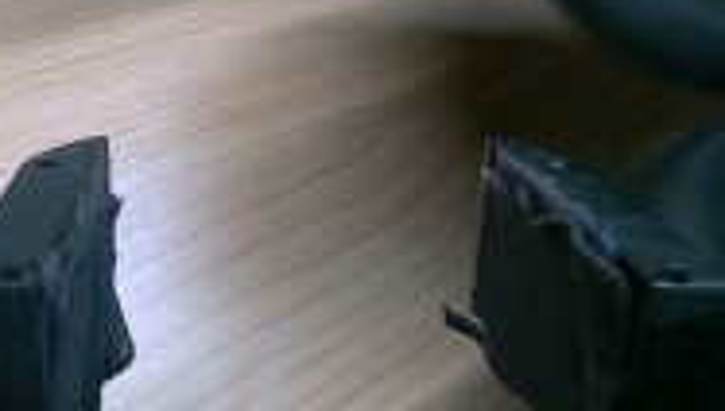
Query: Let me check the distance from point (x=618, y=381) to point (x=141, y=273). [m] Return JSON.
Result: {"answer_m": 0.121}
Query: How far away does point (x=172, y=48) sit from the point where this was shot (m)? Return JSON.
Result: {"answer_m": 0.210}
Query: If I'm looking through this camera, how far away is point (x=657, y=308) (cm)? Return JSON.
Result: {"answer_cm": 7.9}
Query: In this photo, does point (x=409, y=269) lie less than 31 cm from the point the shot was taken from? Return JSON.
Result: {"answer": true}
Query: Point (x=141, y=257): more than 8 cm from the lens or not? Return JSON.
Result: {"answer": true}
